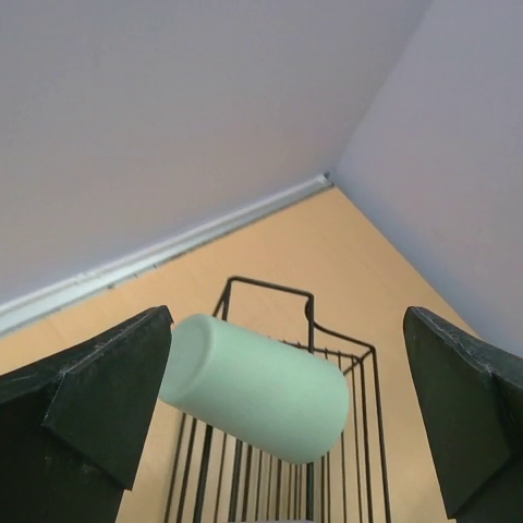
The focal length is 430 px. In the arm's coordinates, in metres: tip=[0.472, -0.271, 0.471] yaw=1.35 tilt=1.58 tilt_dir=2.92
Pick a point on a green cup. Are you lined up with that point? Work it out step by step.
Green cup: pixel (255, 388)
Spot straight below the gripper: below the picture
Gap right in the picture ≈ 0.026 m
Gap up in the picture ≈ 0.036 m
Picture right, in the arm's axes = (cos(yaw), sin(yaw)) = (cos(1.35), sin(1.35)) = (0.219, 0.976)
Picture up, in the arm's axes = (-sin(yaw), cos(yaw)) = (-0.976, 0.219)
Move = gap right × picture right + gap up × picture up = 0.026 × (0.219, 0.976) + 0.036 × (-0.976, 0.219) = (-0.029, 0.033) m
New position = tip + move = (0.472, -0.271) + (-0.029, 0.033) = (0.443, -0.238) m
Length of the move = √((-0.029)² + 0.033²) = 0.044 m
Lined up (within 0.02 m)? 0.044 ≥ 0.02, so no
